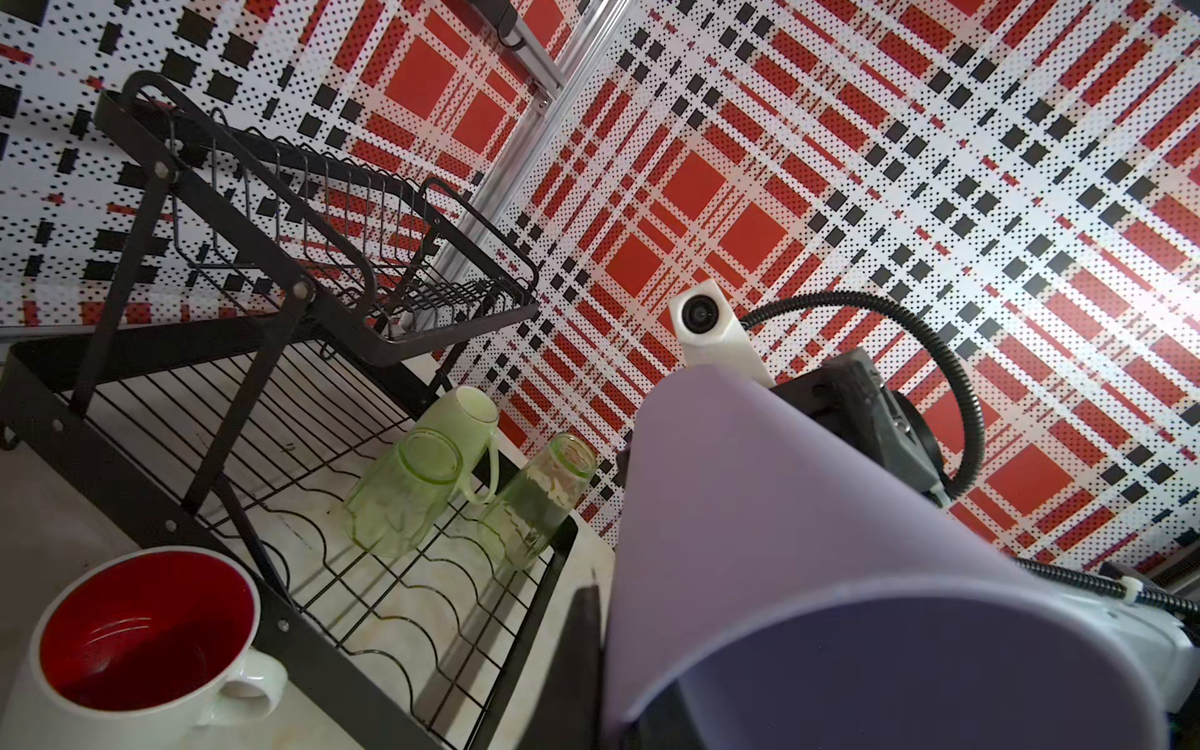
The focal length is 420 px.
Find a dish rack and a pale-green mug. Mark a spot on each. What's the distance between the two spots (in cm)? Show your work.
Dish rack: pixel (260, 449), depth ≈ 40.9 cm
Pale-green mug: pixel (464, 415), depth ≈ 44.9 cm
Difference across the image ≈ 18.9 cm
Depth difference = 44.9 − 40.9 = 4.0 cm
Straight-line distance = √(difference across the image² + depth difference²) = √(18.9² + 4.0²) = 19.3 cm
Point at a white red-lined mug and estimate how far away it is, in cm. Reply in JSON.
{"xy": [144, 665], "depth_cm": 25.1}
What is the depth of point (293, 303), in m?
0.231
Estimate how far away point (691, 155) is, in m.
0.629
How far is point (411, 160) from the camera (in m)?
0.566
